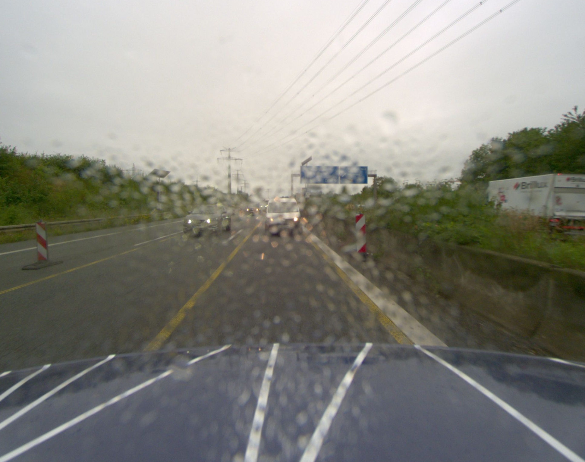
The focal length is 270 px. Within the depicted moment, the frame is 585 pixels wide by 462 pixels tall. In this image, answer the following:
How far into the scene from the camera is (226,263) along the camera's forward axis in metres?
7.69

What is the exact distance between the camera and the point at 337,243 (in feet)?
35.6

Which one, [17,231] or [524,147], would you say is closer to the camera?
[17,231]

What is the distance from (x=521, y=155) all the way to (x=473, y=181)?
1216cm

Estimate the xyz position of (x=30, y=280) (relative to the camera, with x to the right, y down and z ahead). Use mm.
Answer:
(-6208, 1157, 6270)

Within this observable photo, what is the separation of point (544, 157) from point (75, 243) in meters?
44.0

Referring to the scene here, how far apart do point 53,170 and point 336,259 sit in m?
32.0

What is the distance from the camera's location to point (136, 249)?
10280 millimetres

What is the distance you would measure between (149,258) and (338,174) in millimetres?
60694

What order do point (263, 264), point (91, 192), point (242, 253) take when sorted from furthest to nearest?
point (91, 192) → point (242, 253) → point (263, 264)

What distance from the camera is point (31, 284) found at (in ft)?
19.4

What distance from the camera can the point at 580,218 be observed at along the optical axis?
45.9 feet

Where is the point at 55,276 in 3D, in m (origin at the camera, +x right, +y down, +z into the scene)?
(-5.87, 1.12, 6.56)

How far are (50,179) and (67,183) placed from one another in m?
2.00

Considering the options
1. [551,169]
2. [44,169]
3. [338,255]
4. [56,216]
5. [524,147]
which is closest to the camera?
[338,255]

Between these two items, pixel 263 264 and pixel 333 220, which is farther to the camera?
pixel 333 220

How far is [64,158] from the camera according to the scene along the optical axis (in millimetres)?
28104

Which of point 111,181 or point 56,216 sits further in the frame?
point 111,181

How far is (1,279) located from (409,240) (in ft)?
31.5

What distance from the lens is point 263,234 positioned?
48.1ft

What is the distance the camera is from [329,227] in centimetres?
1422

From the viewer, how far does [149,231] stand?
1711cm

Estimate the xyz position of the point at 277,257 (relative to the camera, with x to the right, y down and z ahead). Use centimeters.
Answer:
(-48, 78, 830)
